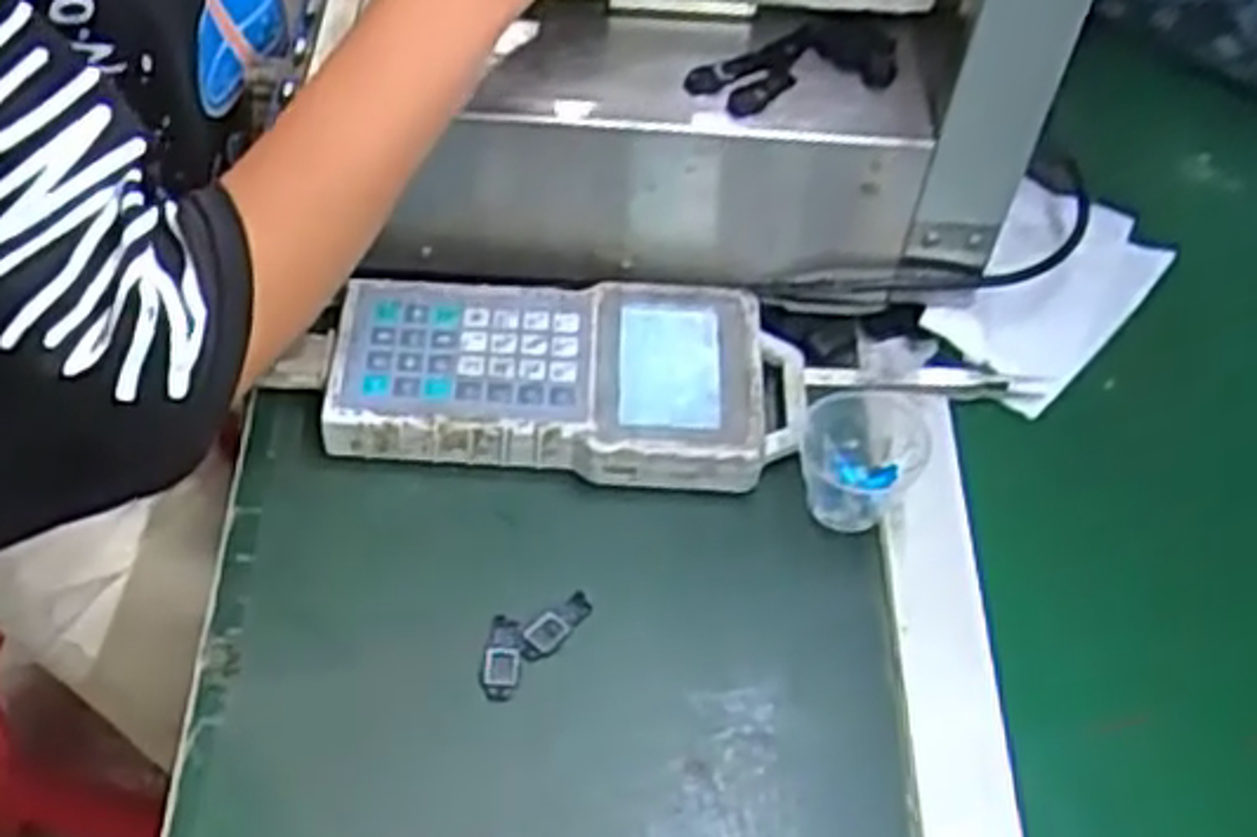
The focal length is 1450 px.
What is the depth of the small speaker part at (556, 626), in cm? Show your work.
Endpoints: (521, 652), (591, 602)
True size ≈ 3.8 cm
Size in pixels = √((591 - 521)² + (652 - 602)²) = 86 px
Distance = focal length · true size / size in pixels = 1450 · 3.8 / 86 = 64.1 cm
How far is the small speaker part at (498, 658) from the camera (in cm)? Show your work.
Endpoints: (509, 617), (494, 701)
True size ≈ 3.7 cm
Size in pixels = √((509 - 494)² + (701 - 617)²) = 85 px
Distance = focal length · true size / size in pixels = 1450 · 3.7 / 85 = 63.1 cm
